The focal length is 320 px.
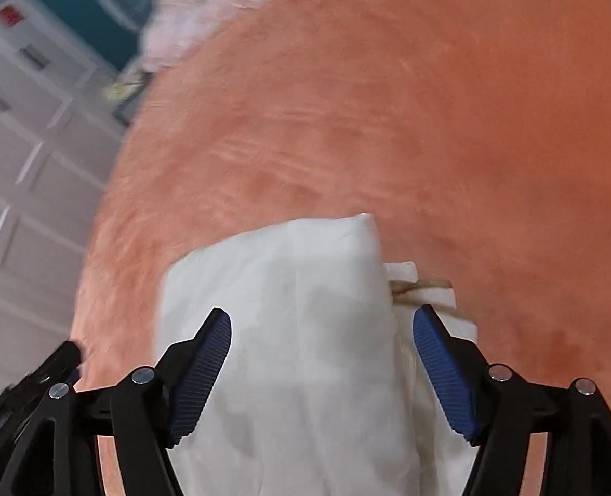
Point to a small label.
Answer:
(417, 291)

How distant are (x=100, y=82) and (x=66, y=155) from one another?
0.682 metres

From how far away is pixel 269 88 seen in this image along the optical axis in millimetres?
544

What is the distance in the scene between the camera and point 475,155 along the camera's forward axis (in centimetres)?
26.9

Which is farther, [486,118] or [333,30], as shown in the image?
[333,30]

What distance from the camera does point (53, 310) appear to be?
1.025 m

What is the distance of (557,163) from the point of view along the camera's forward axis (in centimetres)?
21.5

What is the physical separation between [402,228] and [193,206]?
36.0cm

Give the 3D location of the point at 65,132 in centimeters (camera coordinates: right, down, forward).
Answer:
(-132.5, -59.5, 129.4)

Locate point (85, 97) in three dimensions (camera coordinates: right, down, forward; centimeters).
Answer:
(-136.9, -88.4, 146.1)

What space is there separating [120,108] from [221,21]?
3.352 ft

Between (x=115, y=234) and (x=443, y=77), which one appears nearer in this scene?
(x=443, y=77)

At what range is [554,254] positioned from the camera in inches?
7.67

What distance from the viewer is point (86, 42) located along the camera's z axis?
4.729 ft

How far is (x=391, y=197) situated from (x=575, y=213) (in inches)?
7.04

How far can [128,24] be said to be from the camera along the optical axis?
1271 millimetres

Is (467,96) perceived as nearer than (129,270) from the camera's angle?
Yes

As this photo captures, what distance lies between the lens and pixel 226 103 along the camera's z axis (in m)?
0.621
